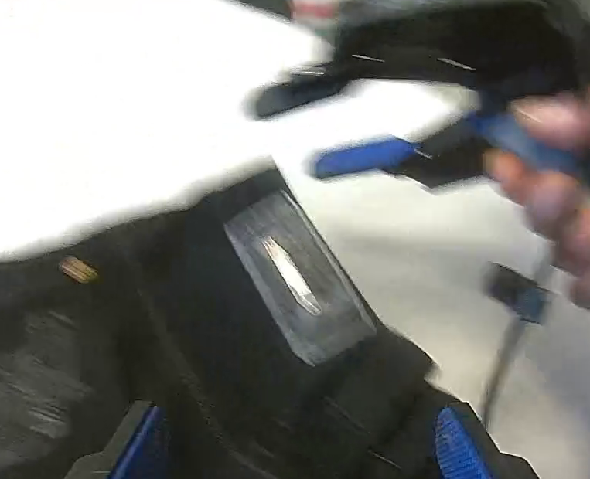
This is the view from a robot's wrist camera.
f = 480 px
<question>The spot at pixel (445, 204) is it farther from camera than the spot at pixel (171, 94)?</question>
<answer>nope</answer>
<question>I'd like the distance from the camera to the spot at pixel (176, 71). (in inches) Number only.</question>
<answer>26.9</answer>
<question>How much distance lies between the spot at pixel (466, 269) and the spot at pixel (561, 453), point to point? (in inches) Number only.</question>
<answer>6.2</answer>
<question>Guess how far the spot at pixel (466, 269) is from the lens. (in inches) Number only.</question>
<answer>13.7</answer>
